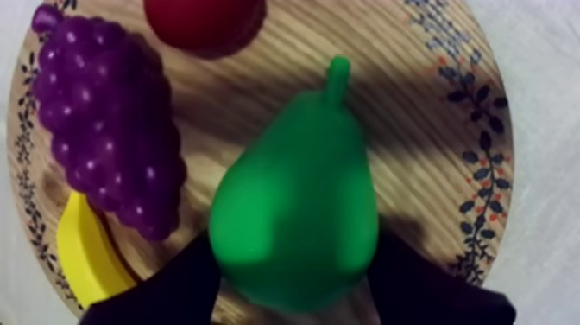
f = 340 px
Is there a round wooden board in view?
Yes
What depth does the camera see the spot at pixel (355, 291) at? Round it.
Somewhere near 17 centimeters.
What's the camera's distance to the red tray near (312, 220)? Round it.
This photo doesn't show any red tray.
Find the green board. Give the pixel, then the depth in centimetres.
No green board in view, so I can't say.
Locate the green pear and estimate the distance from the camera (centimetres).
(298, 216), 10 centimeters
